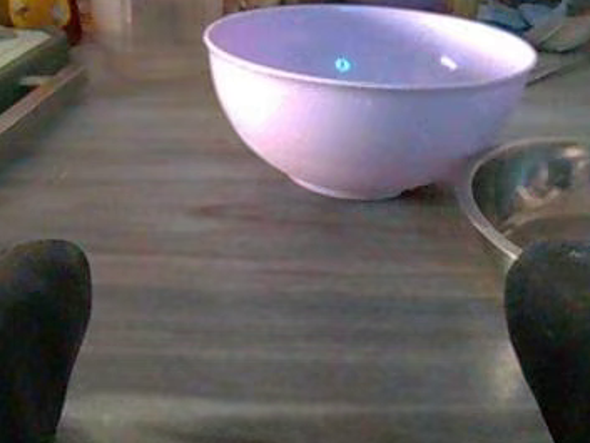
i need the depth for the point at [341, 356]
Report lengths in meters. 0.198m
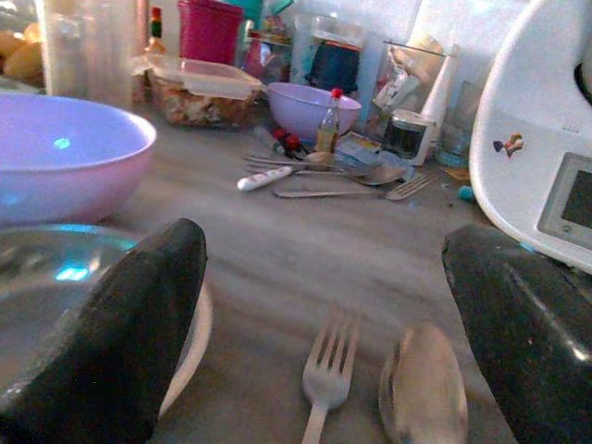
i need the depth for the steel bowl at [55, 277]
Report lengths in meters. 0.188m
